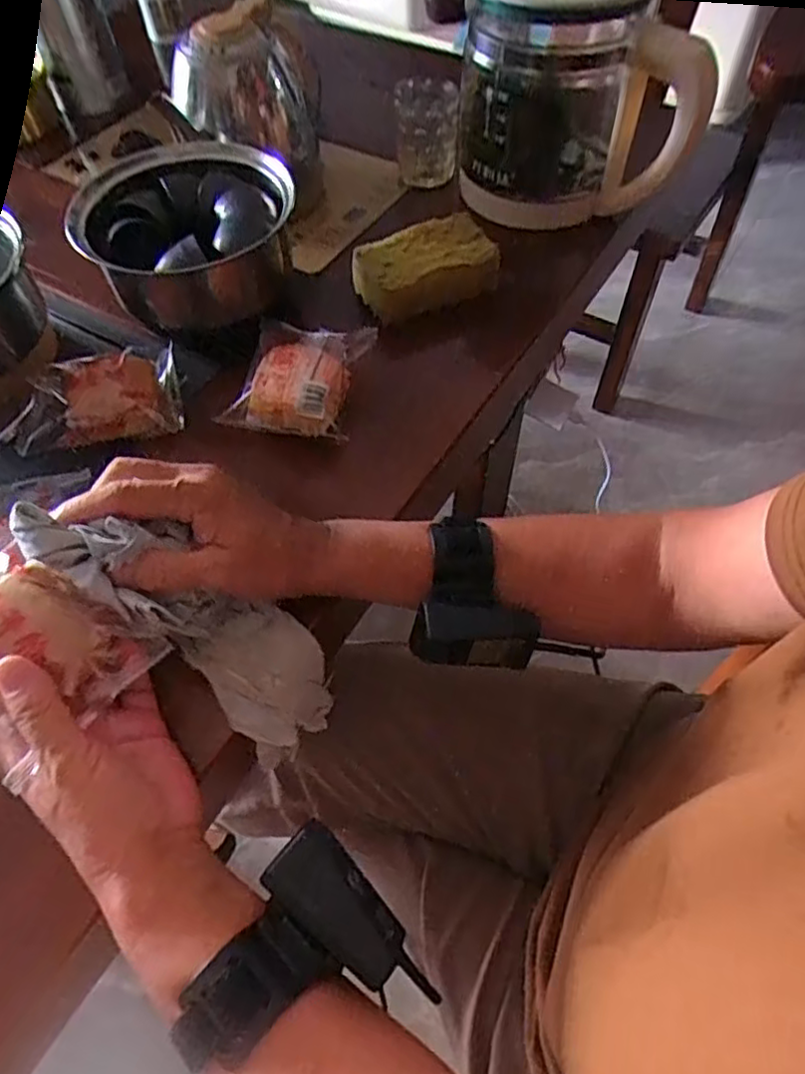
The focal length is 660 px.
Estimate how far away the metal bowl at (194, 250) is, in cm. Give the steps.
Edges: (63, 216), (291, 216)
Real size ≈ 18.3 cm
Size in the image = 291 - 63 = 228 px
Depth = focal length * real size / size in the image = 660 * 18.3 / 228 = 53.0 cm
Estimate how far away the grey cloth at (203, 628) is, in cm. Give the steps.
Edges: (14, 504), (297, 744)
Real size ≈ 21.1 cm
Size in the image = sqrt((297 - 14)^2 + (744 - 504)^2) = 371 px
Depth = focal length * real size / size in the image = 660 * 21.1 / 371 = 37.5 cm
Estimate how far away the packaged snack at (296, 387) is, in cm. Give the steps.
Edges: (216, 421), (377, 329)
Real size ≈ 13.6 cm
Size in the image = sqrt((377 - 216)^2 + (421 - 329)^2) = 185 px
Depth = focal length * real size / size in the image = 660 * 13.6 / 185 = 48.5 cm
